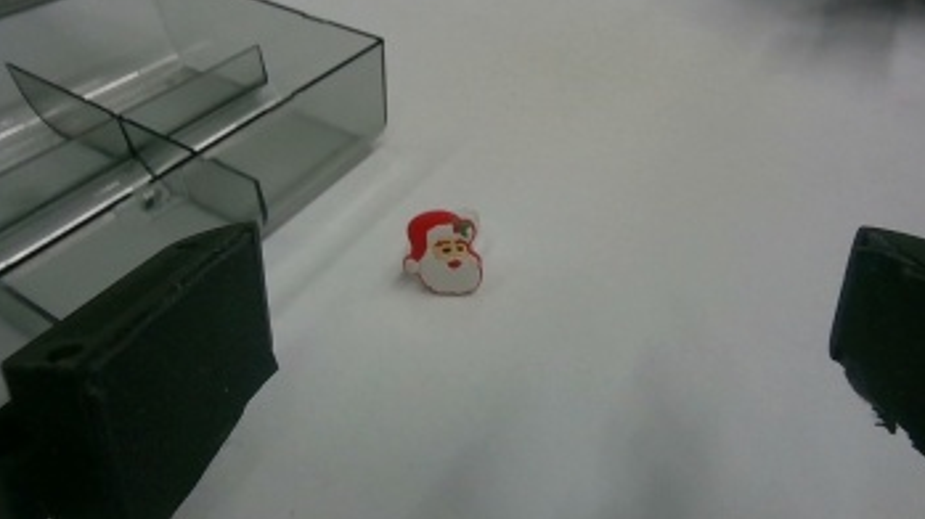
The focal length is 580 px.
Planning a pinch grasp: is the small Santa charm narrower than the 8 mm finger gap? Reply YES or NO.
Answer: NO
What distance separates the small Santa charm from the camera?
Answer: Approx. 166 mm
